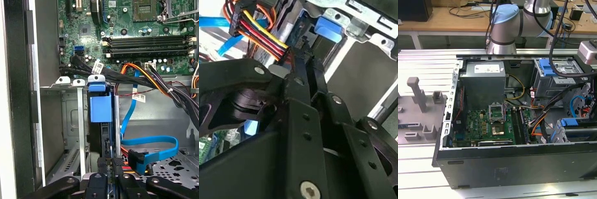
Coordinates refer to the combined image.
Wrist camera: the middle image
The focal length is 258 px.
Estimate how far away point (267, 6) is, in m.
0.137
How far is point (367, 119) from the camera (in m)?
0.128
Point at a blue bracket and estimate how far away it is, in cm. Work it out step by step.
Position in the image: (330, 28)
Opposite edges: (315, 23), (342, 35)
Apparent size = sqrt((342 - 315)**2 + (35 - 23)**2) = 30 px
True size ~ 1.8 cm
Depth = focal length * true size / apparent size = 258 * 1.8 / 30 = 15.5 cm
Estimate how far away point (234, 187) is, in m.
0.065
